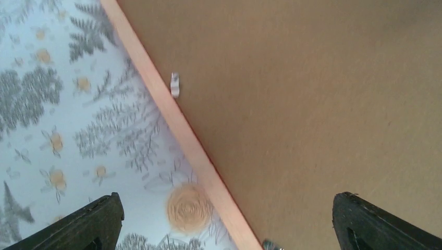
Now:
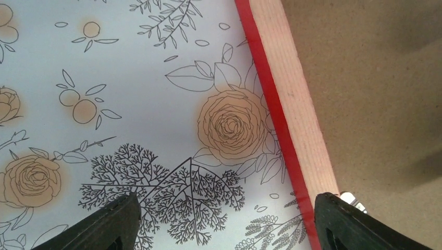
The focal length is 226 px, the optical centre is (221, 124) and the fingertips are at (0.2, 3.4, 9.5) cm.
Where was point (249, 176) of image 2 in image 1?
[207, 239]
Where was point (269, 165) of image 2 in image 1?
[218, 230]
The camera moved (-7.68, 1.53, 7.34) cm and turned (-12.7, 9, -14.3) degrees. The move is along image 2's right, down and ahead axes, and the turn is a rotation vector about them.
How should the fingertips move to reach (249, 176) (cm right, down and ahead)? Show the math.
In image 1: (207, 239)
Lens distortion: small
Without the rotation = (207, 239) rotated by (12.7, -9, 14.3) degrees = (153, 174)
Shift in x = 153 - 249 = -96 px
Pixels from centre = 153 - 221 = -68 px
Depth = (focal length * move right - pixels from centre * move ahead) / shift = (226 * (-7.68) - (-68) * 7.34) / (-96) = (-1735.68 - (-499.12)) / (-96) = -1236.56 / (-96) = 12.9 cm
Right of the camera = (x - centre x) * depth / focal length = (249 - 221) * 12.9 / 226 = 1.6 cm
Down from the camera = (y - centre y) * depth / focal length = (176 - 124) * 12.9 / 226 = 3.0 cm
Offset = (right, down, depth) - fingertips = (1.6, 3.0, 12.9) - (0.2, 3.4, 9.5) = (1.4, -0.4, 3.4) cm
Between the fingers? no
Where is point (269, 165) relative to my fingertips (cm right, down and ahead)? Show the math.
In image 1: (218, 230)
Lens distortion: small
Without the rotation = (218, 230) rotated by (12.7, -9, 14.3) degrees = (165, 168)
Shift in x = 165 - 269 = -104 px
Pixels from centre = 165 - 221 = -56 px
Depth = (focal length * move right - pixels from centre * move ahead) / shift = (226 * (-7.68) - (-56) * 7.34) / (-104) = (-1735.68 - (-411.04)) / (-104) = -1324.64 / (-104) = 12.7 cm
Right of the camera = (x - centre x) * depth / focal length = (269 - 221) * 12.7 / 226 = 2.7 cm
Down from the camera = (y - centre y) * depth / focal length = (165 - 124) * 12.7 / 226 = 2.3 cm
Offset = (right, down, depth) - fingertips = (2.7, 2.3, 12.7) - (0.2, 3.4, 9.5) = (2.5, -1.1, 3.2) cm
Between the fingers? no
